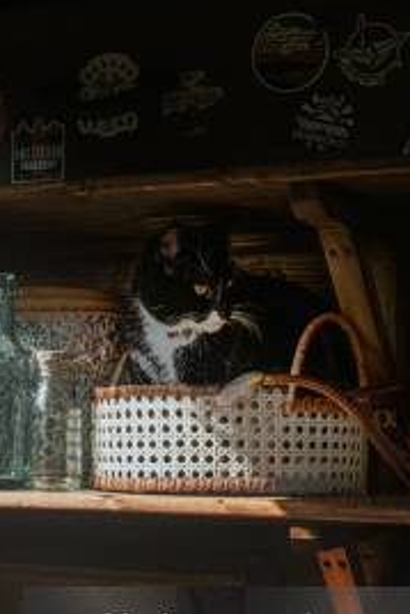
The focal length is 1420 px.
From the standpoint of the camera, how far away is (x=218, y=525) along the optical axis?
2205 millimetres

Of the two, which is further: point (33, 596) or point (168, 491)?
point (33, 596)

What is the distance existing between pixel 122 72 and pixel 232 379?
47cm

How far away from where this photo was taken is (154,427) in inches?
73.6

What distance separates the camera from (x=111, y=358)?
6.90 ft

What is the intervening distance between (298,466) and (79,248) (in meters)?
0.65

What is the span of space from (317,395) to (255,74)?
0.44 m

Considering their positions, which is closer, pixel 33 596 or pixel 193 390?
pixel 193 390

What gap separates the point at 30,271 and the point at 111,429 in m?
0.49

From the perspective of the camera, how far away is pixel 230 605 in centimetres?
210

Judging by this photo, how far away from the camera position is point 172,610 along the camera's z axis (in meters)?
2.12

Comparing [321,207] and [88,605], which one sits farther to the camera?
[88,605]

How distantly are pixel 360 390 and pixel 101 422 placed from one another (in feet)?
1.18

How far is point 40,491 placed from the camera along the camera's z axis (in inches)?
77.5

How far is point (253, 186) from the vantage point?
1.83m

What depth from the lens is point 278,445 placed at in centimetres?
183

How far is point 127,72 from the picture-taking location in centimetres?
201

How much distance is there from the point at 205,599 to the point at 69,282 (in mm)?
554

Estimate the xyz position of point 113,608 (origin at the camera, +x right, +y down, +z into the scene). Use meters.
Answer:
(-0.14, 0.46, 2.15)

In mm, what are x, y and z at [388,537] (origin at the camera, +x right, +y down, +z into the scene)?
(264, 331, 2045)

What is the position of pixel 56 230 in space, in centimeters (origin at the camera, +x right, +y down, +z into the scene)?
(-23, -12, 220)
